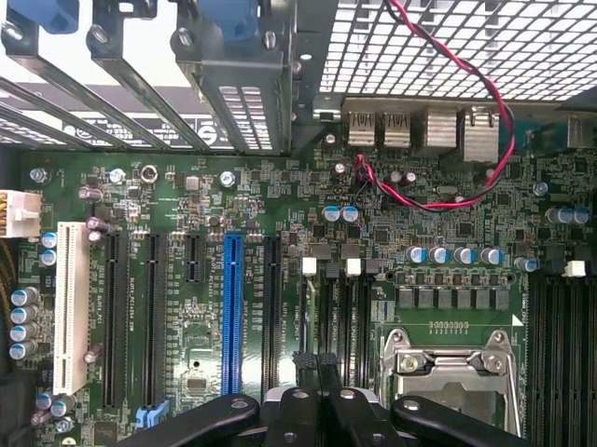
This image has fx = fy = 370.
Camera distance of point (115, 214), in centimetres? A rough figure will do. 20
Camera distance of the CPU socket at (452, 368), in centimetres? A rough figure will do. 19
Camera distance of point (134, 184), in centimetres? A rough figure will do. 20
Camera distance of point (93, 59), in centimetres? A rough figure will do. 9
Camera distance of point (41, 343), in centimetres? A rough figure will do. 19
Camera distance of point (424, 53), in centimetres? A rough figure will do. 12
